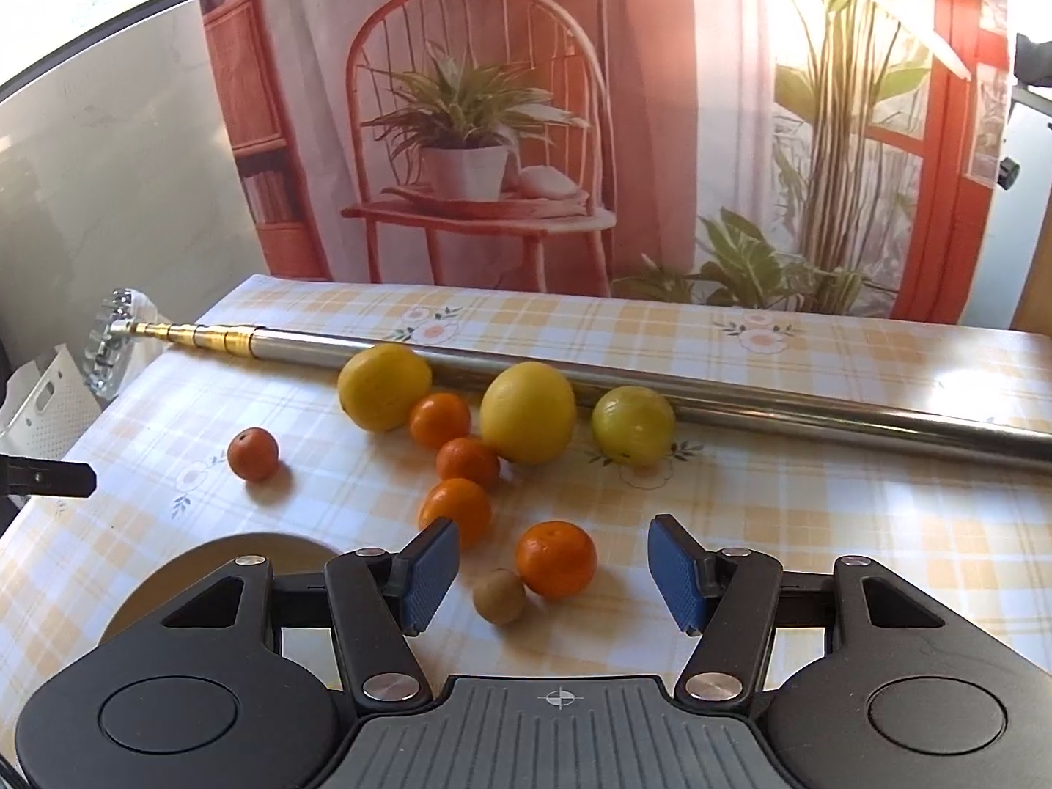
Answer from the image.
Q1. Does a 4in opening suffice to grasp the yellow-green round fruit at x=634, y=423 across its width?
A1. yes

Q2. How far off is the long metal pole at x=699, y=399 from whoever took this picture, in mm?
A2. about 322mm

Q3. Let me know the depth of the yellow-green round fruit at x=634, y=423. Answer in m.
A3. about 0.294m

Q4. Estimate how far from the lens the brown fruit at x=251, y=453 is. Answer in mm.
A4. about 319mm

